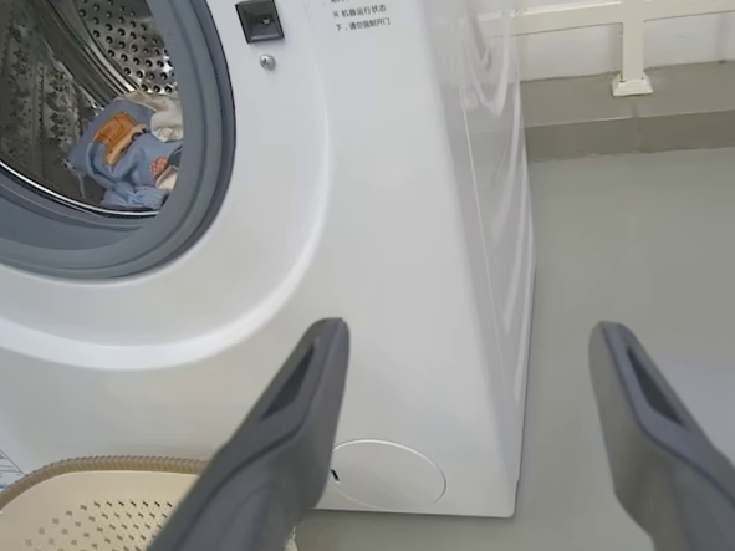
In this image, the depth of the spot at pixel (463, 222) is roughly 35.5 cm.
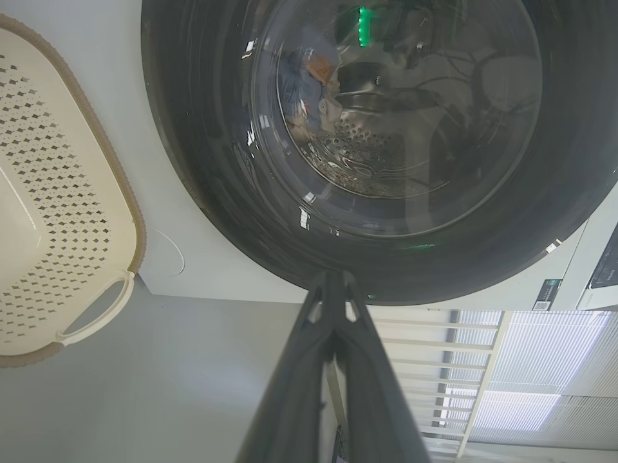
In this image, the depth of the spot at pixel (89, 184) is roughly 40.6 cm.
